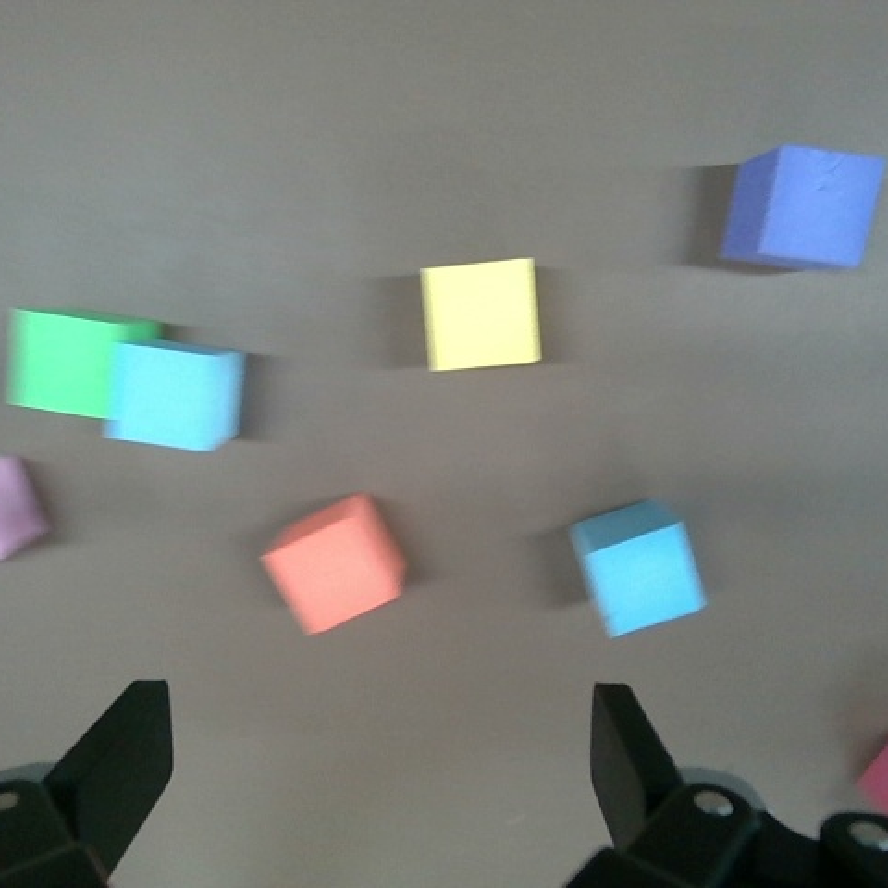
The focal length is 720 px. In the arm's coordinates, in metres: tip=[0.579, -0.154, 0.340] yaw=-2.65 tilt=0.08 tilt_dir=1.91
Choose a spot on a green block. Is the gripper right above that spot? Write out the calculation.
Green block: at (60, 350)
Going straight down, the gripper lands at: (417, 457)
Gap right in the picture ≈ -0.213 m
Gap up in the picture ≈ 0.080 m
Picture right, in the arm's axes = (cos(yaw), sin(yaw)) = (cos(-2.65), sin(-2.65)) = (-0.882, -0.472)
Picture up, in the arm's axes = (-sin(yaw), cos(yaw)) = (0.472, -0.882)
Move = gap right × picture right + gap up × picture up = -0.213 × (-0.882, -0.472) + 0.080 × (0.472, -0.882) = (0.226, 0.030) m
Target = tip + move = (0.579, -0.154) + (0.226, 0.030) = (0.805, -0.124) m
Distance to move = √(0.226² + 0.030²) = 0.228 m
Lined up (within 0.02 m)? 0.228 ≥ 0.02, so no
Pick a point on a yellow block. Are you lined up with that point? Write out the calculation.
Yellow block: at (480, 306)
Going straight down, the gripper lands at: (417, 457)
Gap right in the picture ≈ 0.040 m
Gap up in the picture ≈ 0.101 m
Picture right, in the arm's axes = (cos(yaw), sin(yaw)) = (cos(-2.65), sin(-2.65)) = (-0.882, -0.472)
Picture up, in the arm's axes = (-sin(yaw), cos(yaw)) = (0.472, -0.882)
Move = gap right × picture right + gap up × picture up = 0.040 × (-0.882, -0.472) + 0.101 × (0.472, -0.882) = (0.012, -0.108) m
Target = tip + move = (0.579, -0.154) + (0.012, -0.108) = (0.591, -0.262) m
Distance to move = √(0.012² + (-0.108)²) = 0.109 m
Lined up (within 0.02 m)? 0.109 ≥ 0.02, so no
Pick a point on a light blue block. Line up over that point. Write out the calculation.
Light blue block: at (174, 393)
Going straight down, the gripper lands at: (417, 457)
Gap right in the picture ≈ -0.145 m
Gap up in the picture ≈ 0.054 m
Picture right, in the arm's axes = (cos(yaw), sin(yaw)) = (cos(-2.65), sin(-2.65)) = (-0.882, -0.472)
Picture up, in the arm's axes = (-sin(yaw), cos(yaw)) = (0.472, -0.882)
Move = gap right × picture right + gap up × picture up = -0.145 × (-0.882, -0.472) + 0.054 × (0.472, -0.882) = (0.153, 0.021) m
Target = tip + move = (0.579, -0.154) + (0.153, 0.021) = (0.732, -0.133) m
Distance to move = √(0.153² + 0.021²) = 0.154 m
Already lined up (within 0.02 m)? 0.154 ≥ 0.02, so no
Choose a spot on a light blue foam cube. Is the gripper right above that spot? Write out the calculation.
Light blue foam cube: at (631, 550)
Going straight down, the gripper lands at: (417, 457)
Gap right in the picture ≈ 0.137 m
Gap up in the picture ≈ -0.052 m
Picture right, in the arm's axes = (cos(yaw), sin(yaw)) = (cos(-2.65), sin(-2.65)) = (-0.882, -0.472)
Picture up, in the arm's axes = (-sin(yaw), cos(yaw)) = (0.472, -0.882)
Move = gap right × picture right + gap up × picture up = 0.137 × (-0.882, -0.472) + (-0.052) × (0.472, -0.882) = (-0.145, -0.019) m
Target = tip + move = (0.579, -0.154) + (-0.145, -0.019) = (0.434, -0.173) m
Distance to move = √((-0.145)² + (-0.019)²) = 0.146 m
Lined up (within 0.02 m)? 0.146 ≥ 0.02, so no
